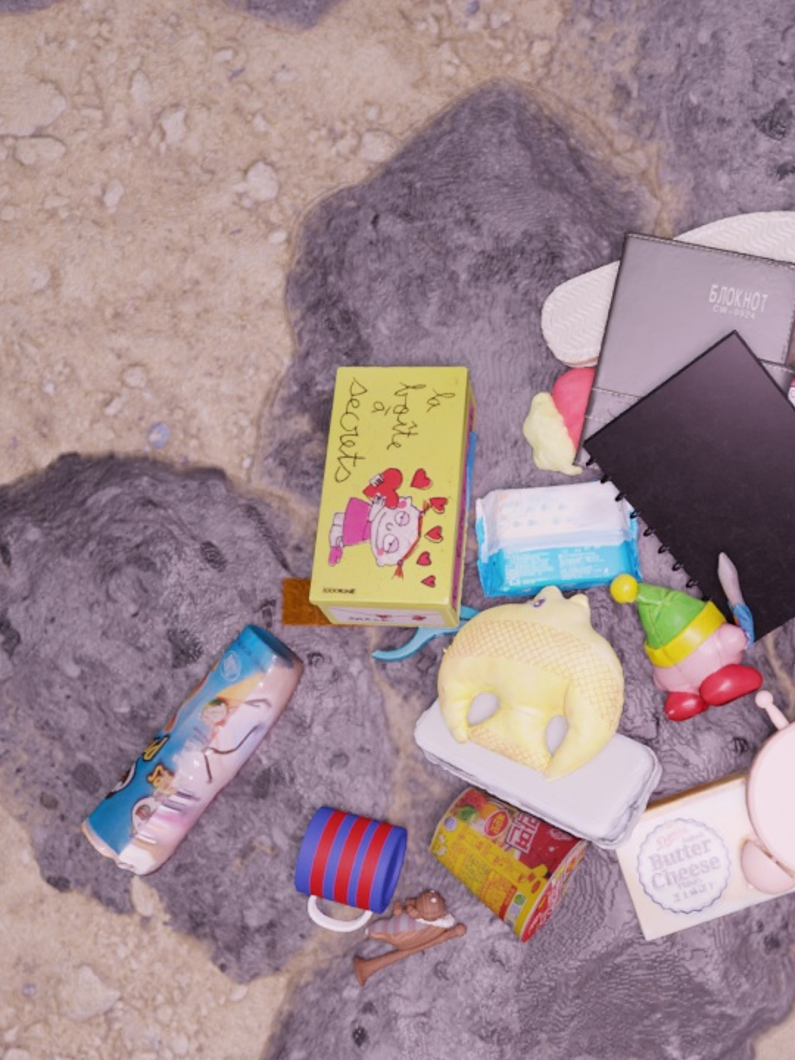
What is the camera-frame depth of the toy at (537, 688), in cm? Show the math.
Opposite edges: (546, 586), (546, 779)
Real size across the view ≈ 16.0 cm
Size in pixels = 779 - 586 = 193 px
Focal length ≈ 1350 px
Distance = focal length × real size / size in pixels = 1350 × 16.0 / 193 = 111.9 cm
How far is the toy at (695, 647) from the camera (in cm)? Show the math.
Opposite edges: (626, 574), (686, 720)
Real size across the view ≈ 13.3 cm
Size in pixels = √((686 - 626)² + (720 - 574)²) = 158 px
Distance = focal length × real size / size in pixels = 1350 × 13.3 / 158 = 113.6 cm
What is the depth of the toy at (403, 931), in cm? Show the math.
Opposite edges: (356, 979), (465, 924)
Real size across the view ≈ 10.5 cm
Size in pixels = √((465 - 356)² + (979 - 924)²) = 122 px
Distance = focal length × real size / size in pixels = 1350 × 10.5 / 122 = 116.2 cm
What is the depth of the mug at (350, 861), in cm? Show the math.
Opposite edges: (364, 816), (331, 930)
Real size across the view ≈ 10.3 cm
Size in pixels = √((364 - 331)² + (930 - 816)²) = 119 px
Distance = focal length × real size / size in pixels = 1350 × 10.3 / 119 = 116.8 cm
